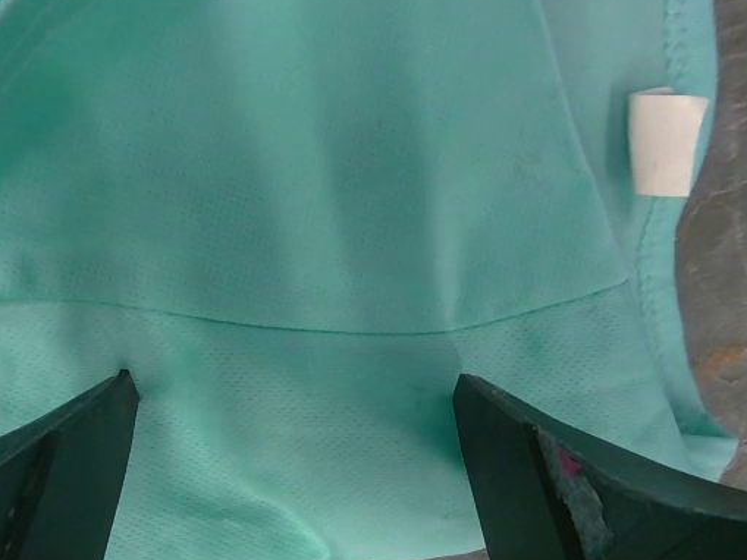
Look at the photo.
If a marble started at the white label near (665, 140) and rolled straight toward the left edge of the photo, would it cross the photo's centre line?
yes
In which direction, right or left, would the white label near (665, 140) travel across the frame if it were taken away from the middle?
right
